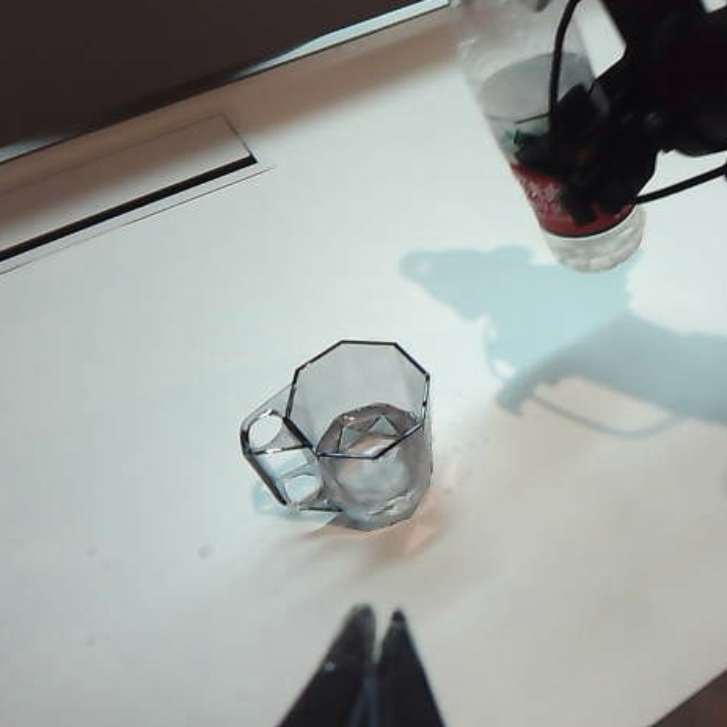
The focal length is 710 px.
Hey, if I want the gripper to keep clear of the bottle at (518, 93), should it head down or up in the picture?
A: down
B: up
A: down
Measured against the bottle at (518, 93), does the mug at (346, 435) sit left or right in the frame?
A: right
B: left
B: left
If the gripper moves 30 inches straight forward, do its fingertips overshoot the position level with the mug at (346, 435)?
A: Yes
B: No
A: Yes
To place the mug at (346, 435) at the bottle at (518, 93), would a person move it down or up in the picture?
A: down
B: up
B: up
